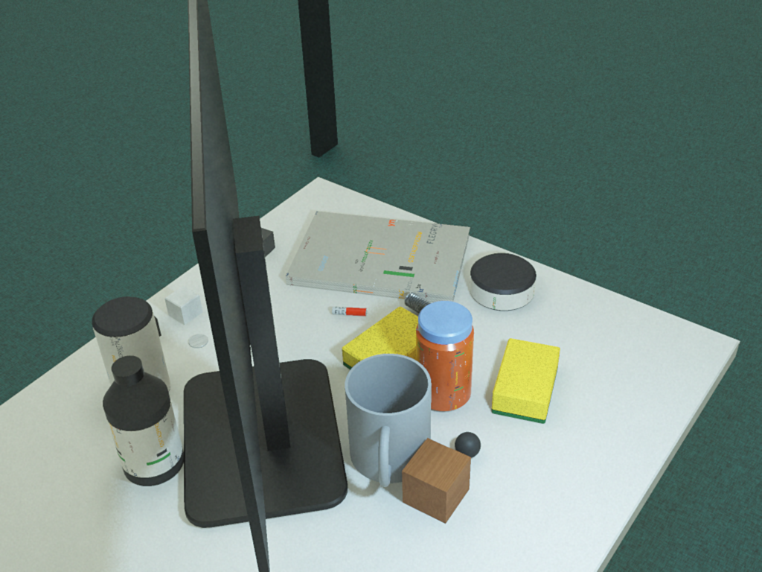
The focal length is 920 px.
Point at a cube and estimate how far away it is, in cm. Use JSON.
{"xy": [436, 480], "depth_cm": 91.3}
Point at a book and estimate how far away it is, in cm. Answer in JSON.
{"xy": [379, 257], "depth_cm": 125.2}
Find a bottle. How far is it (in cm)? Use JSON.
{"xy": [142, 424], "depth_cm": 92.2}
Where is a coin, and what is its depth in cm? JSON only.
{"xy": [198, 341], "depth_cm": 115.1}
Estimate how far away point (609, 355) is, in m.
1.114
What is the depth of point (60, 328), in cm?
240.3
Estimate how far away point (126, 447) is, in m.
0.943
